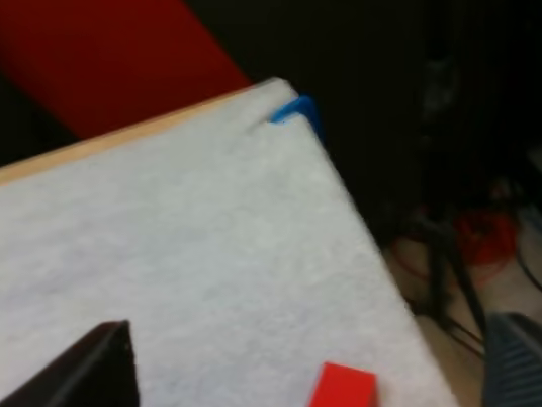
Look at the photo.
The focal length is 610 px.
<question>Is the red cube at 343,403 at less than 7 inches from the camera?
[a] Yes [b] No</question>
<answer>b</answer>
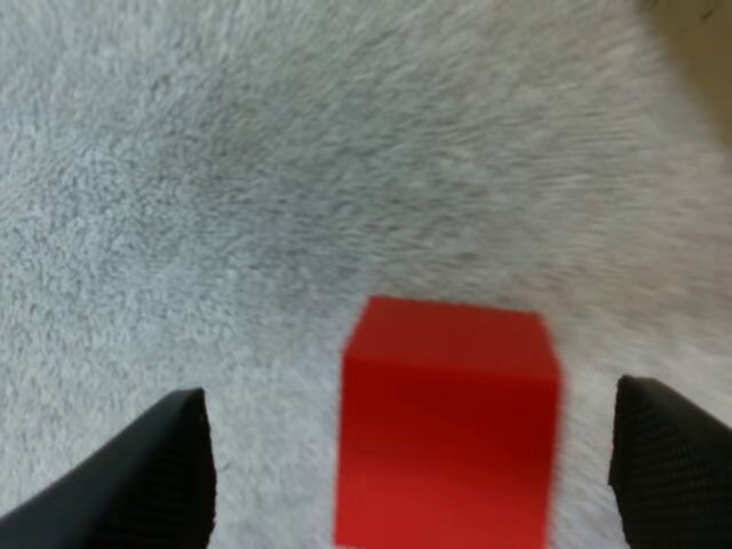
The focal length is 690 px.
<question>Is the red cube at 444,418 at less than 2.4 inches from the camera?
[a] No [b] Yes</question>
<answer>a</answer>
